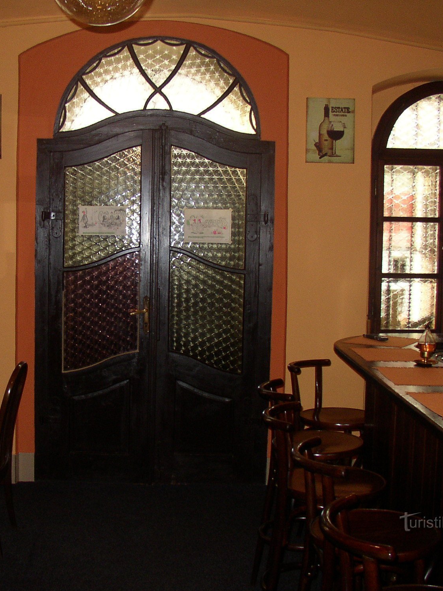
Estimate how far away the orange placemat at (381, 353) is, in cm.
340.2
